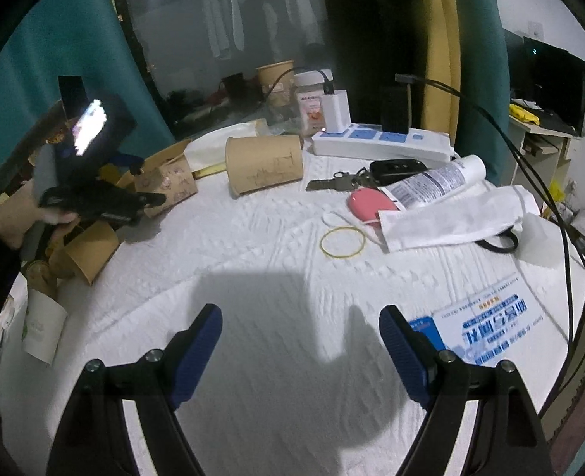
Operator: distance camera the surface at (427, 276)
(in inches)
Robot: In camera coordinates, the surface at (427, 276) has a depth of 6.1 in.
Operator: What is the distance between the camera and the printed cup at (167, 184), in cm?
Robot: The depth of the printed cup at (167, 184) is 29.7 cm.
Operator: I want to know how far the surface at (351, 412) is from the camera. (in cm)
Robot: The distance between the lens and the surface at (351, 412) is 10.5 cm.
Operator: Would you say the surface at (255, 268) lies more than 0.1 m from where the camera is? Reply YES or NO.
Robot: YES.
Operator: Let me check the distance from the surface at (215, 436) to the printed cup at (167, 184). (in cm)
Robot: Measured point to point, the surface at (215, 436) and the printed cup at (167, 184) are 30.4 cm apart.
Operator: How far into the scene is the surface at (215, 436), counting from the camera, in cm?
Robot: From the lens, the surface at (215, 436) is about 10.6 cm away.
